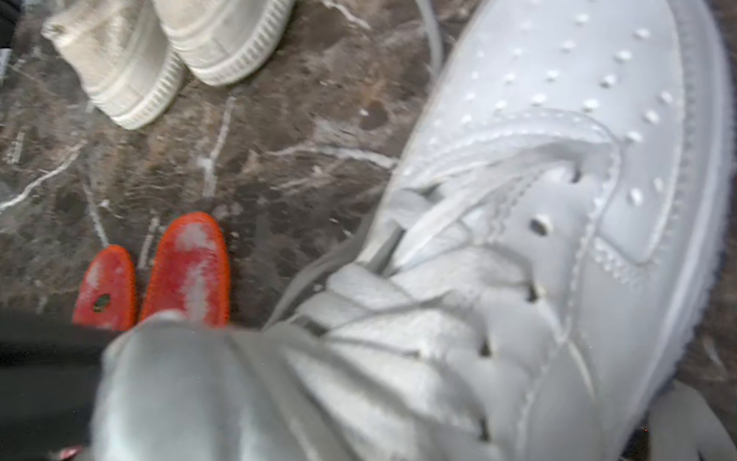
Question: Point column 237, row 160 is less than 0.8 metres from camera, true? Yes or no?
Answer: Yes.

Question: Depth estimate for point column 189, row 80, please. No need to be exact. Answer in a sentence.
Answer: From the viewpoint of this photo, point column 189, row 80 is 0.38 metres away.

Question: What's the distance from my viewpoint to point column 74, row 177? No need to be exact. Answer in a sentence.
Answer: The distance from the camera to point column 74, row 177 is 0.43 metres.

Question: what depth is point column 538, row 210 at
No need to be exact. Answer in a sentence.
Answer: Point column 538, row 210 has a depth from the camera of 0.13 metres.

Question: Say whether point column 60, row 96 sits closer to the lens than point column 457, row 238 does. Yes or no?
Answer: No.

